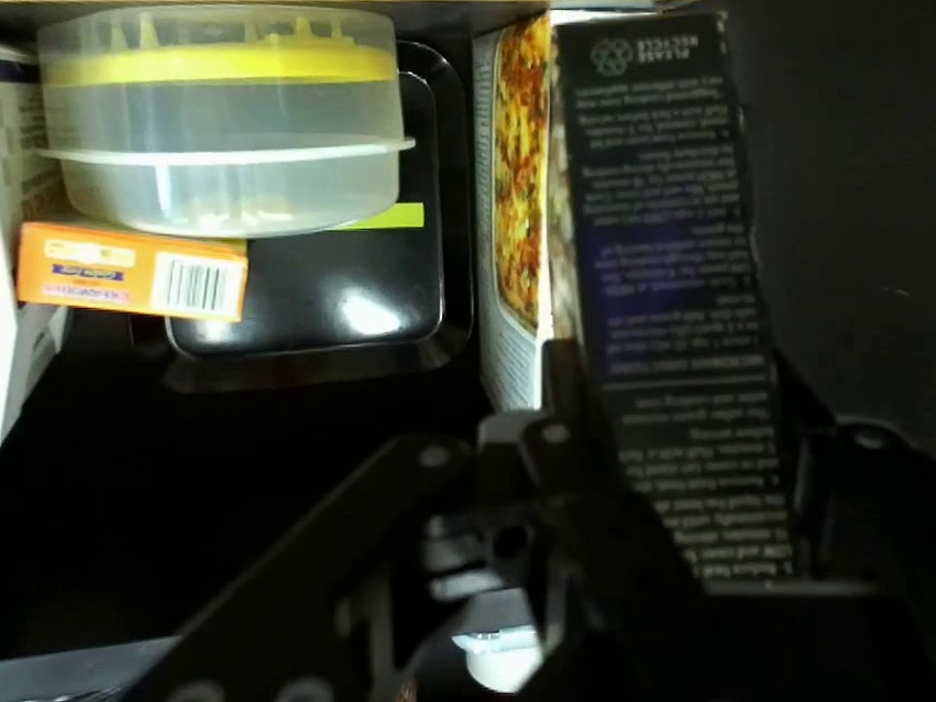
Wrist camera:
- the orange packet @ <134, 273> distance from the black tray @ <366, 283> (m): 0.253
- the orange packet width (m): 0.040
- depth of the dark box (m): 0.143
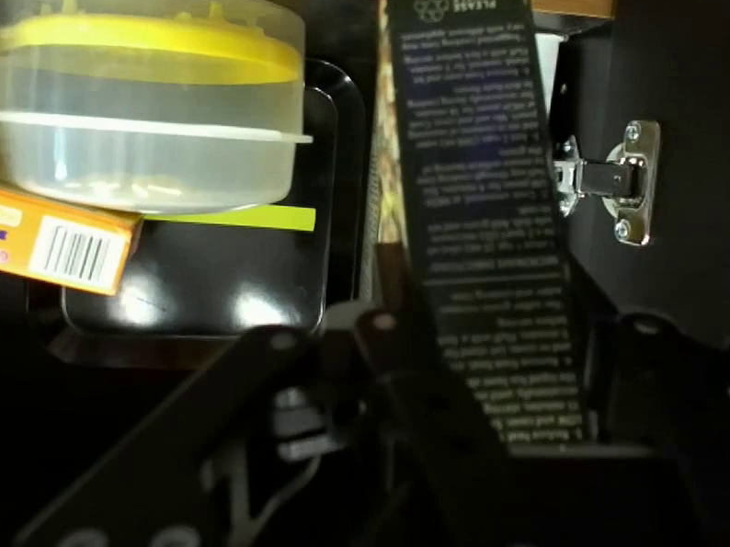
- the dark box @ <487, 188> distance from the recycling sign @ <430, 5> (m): 0.045
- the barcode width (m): 0.029
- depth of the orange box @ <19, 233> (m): 0.339
